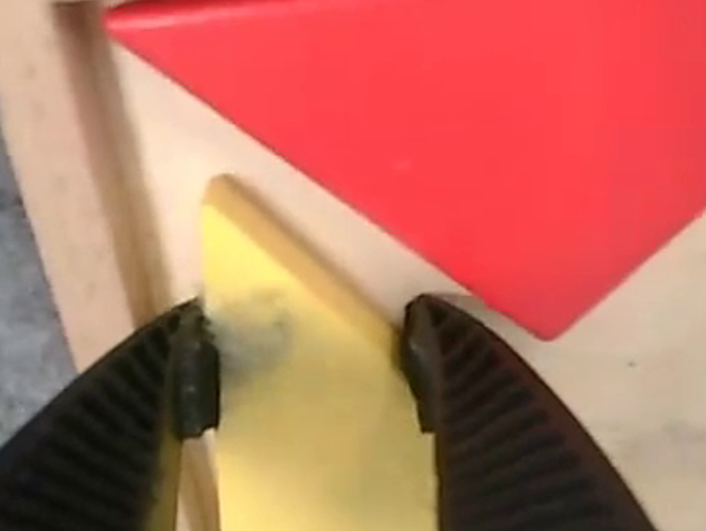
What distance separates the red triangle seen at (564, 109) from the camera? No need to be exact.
11 cm
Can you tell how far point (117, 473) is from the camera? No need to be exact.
9 cm
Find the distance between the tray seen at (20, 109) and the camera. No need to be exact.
11 cm
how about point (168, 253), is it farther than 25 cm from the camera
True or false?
False
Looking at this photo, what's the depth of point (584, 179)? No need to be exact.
11 cm
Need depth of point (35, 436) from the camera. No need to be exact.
10 cm
